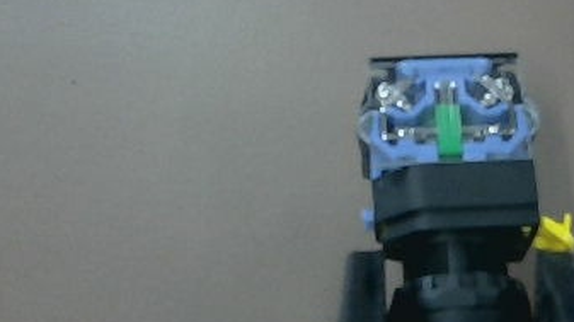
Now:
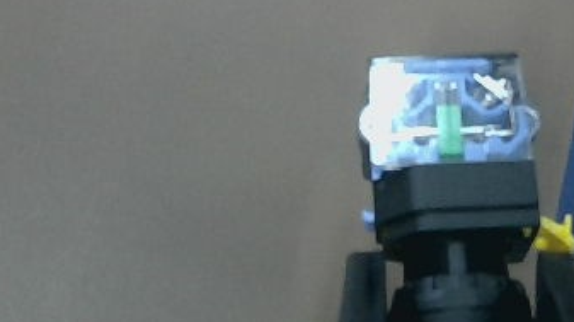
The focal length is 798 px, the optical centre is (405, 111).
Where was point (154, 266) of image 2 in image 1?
out of view
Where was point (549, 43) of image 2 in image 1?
[558, 95]
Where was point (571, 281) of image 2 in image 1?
on the gripper
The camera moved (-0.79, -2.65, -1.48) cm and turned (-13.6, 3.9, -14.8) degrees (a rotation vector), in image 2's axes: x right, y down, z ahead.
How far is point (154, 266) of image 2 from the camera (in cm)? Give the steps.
Same point in image 1: out of view, so can't triangulate
Estimated depth ≈ 19.7 cm
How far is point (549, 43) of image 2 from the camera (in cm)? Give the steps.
Same point in image 1: (558, 95)
Lens distortion: small
Corrected for the turn = (558, 95) rotated by (13.6, -3.9, 14.8) degrees = (530, -62)
Shift in y = -62 − 43 = -105 px
Pixels from centre = -62 − 111 = -173 px
Depth = (focal length × move down − pixels from centre × move ahead) / shift = (798 × (-2.65) − (-173) × (-1.48)) / (-105) = (-2114.7 − 256.04) / (-105) = -2370.74 / (-105) = 22.6 cm
